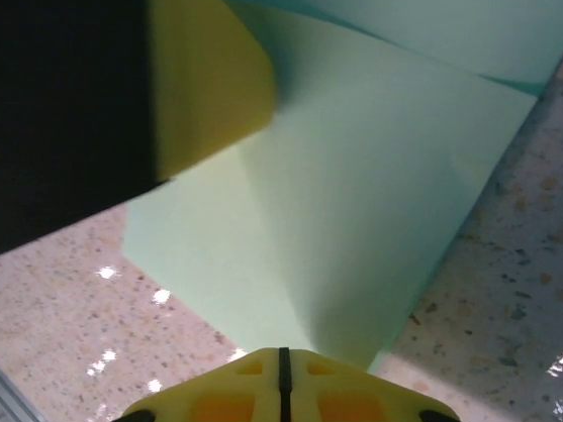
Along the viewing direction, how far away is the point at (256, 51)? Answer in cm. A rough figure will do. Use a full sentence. The range from the camera to the point at (256, 51) is 8 cm.
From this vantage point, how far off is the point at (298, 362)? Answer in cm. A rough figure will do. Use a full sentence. Seen from the camera, the point at (298, 362) lies at a depth of 8 cm.
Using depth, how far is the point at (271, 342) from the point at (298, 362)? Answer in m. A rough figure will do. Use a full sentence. As the crow flies, the point at (271, 342) to the point at (298, 362) is 0.04 m.
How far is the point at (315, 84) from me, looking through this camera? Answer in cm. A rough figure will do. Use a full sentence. The z-distance from the camera to the point at (315, 84) is 9 cm.
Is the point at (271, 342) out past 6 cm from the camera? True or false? true
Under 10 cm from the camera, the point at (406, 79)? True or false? true
